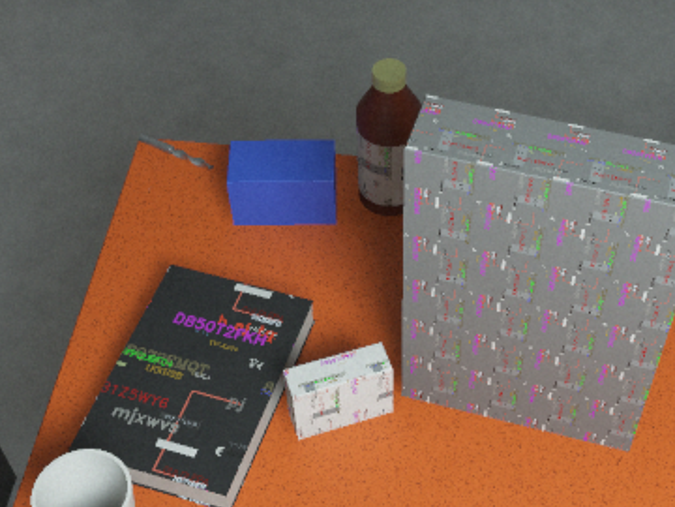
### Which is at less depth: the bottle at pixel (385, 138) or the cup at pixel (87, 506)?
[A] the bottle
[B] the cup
[B] the cup

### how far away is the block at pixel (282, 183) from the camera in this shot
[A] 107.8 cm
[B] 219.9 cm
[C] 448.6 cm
[A] 107.8 cm

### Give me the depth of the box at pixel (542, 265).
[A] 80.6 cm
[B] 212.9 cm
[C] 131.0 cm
[A] 80.6 cm

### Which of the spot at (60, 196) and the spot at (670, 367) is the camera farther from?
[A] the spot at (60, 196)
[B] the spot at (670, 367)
[A] the spot at (60, 196)

